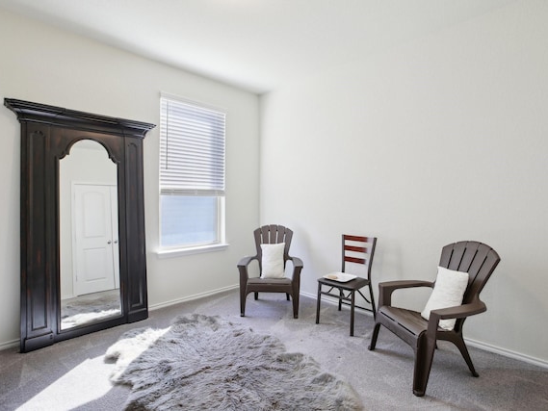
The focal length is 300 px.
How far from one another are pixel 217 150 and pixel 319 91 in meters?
1.59

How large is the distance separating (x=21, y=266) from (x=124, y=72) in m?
2.17

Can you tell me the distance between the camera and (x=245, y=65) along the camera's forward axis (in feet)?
12.0

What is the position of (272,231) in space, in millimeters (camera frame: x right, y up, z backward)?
(-25, -344, -3980)

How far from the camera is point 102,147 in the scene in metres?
3.06

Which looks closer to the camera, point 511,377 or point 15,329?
point 511,377

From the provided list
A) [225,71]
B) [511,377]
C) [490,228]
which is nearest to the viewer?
[511,377]

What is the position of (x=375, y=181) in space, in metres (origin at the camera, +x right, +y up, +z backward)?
(1.15, 0.27, -3.43)

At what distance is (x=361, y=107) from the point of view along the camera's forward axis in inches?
138

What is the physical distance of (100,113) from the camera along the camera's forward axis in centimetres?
313

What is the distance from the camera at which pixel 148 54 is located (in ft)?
11.1

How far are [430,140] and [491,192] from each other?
2.44 feet

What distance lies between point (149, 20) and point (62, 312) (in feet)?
9.18

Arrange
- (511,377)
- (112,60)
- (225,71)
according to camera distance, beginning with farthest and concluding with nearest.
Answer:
(225,71) → (112,60) → (511,377)

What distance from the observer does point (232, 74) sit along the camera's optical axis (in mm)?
3919

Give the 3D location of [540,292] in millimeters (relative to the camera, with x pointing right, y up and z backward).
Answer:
(2157, -701, -2428)

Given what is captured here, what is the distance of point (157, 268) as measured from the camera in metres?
3.59

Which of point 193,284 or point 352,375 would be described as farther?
point 193,284

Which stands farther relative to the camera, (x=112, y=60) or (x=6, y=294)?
(x=112, y=60)

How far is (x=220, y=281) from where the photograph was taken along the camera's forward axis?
13.9 feet

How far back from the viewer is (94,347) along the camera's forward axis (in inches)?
104

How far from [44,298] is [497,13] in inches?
184

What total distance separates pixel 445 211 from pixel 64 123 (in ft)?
12.1
